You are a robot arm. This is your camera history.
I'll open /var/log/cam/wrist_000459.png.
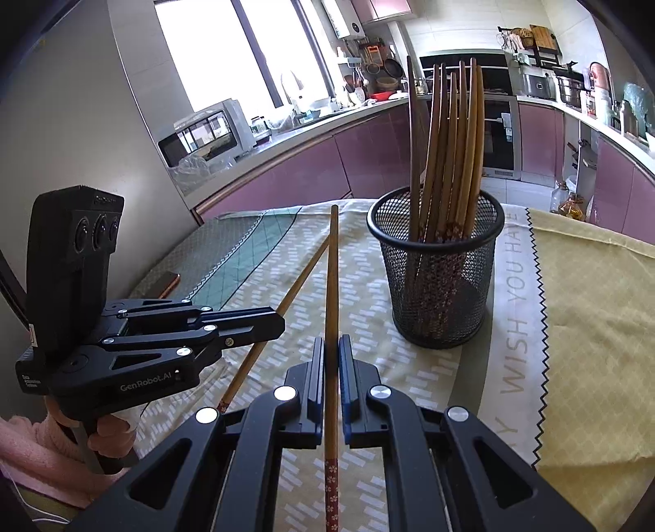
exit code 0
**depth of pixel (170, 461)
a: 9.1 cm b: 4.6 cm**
b: 4.6 cm

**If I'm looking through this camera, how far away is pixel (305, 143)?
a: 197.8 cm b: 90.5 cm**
b: 90.5 cm

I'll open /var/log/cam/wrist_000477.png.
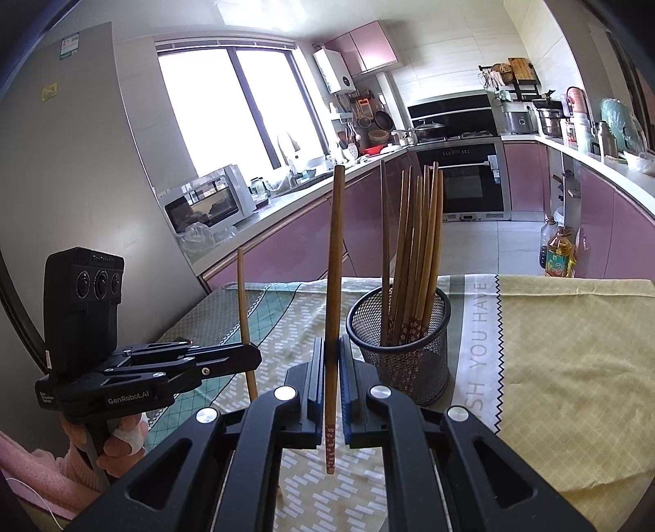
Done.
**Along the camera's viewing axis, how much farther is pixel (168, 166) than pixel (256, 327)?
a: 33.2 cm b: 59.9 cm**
b: 59.9 cm

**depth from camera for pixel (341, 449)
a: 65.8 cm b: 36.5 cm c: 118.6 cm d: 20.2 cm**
d: 20.2 cm

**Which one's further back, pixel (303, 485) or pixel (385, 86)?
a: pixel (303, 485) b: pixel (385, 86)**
b: pixel (385, 86)

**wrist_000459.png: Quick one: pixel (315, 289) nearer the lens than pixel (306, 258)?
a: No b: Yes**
b: Yes

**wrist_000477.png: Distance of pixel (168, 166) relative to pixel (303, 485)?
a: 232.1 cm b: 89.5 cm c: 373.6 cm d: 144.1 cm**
d: 144.1 cm

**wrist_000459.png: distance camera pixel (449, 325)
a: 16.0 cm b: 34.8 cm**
a: 16.0 cm

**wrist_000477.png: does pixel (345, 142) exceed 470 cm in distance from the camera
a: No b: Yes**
a: No

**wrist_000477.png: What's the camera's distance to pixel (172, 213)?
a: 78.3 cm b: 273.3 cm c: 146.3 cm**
a: 78.3 cm

